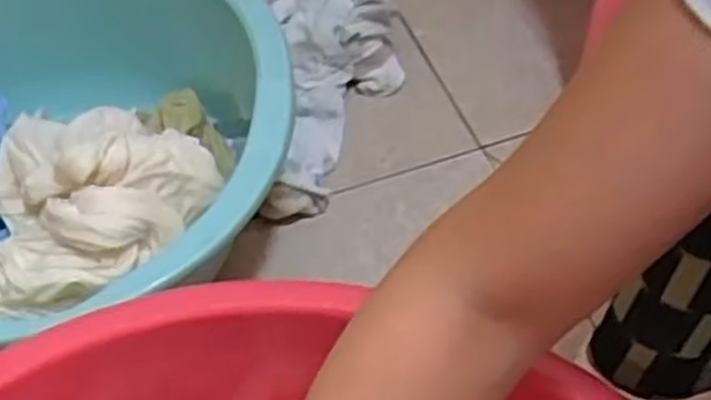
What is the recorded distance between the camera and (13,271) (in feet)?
1.77

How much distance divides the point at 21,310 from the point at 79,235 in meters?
0.07

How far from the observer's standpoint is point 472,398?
1.146 feet

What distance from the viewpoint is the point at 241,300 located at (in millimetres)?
460

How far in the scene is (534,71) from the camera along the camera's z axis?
2.716 ft

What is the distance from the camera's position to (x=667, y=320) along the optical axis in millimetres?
432

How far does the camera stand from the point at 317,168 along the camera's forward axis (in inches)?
29.58

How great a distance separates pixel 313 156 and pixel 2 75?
0.27 metres

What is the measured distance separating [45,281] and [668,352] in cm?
34.9

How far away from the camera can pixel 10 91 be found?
2.364ft

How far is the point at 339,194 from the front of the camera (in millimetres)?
745

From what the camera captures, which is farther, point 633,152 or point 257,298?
point 257,298

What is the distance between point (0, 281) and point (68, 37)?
25.0cm

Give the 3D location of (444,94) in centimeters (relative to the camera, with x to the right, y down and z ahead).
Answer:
(8.0, -9.6, 81.4)

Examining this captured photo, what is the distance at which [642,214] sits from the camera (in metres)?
0.30

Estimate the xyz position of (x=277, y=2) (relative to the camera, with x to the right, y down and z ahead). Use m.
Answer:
(-0.074, -0.185, 0.829)

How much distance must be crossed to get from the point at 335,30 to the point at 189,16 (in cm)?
13.7

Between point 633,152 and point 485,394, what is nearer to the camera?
point 633,152

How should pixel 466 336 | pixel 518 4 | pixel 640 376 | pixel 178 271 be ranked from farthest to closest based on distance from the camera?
pixel 518 4 → pixel 178 271 → pixel 640 376 → pixel 466 336

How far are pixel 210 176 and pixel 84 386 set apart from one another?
0.511ft

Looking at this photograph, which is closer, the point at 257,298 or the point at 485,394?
the point at 485,394

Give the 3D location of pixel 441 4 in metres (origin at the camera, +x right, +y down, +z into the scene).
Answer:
(0.083, -0.193, 0.886)

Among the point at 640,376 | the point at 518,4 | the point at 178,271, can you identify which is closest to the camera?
the point at 640,376
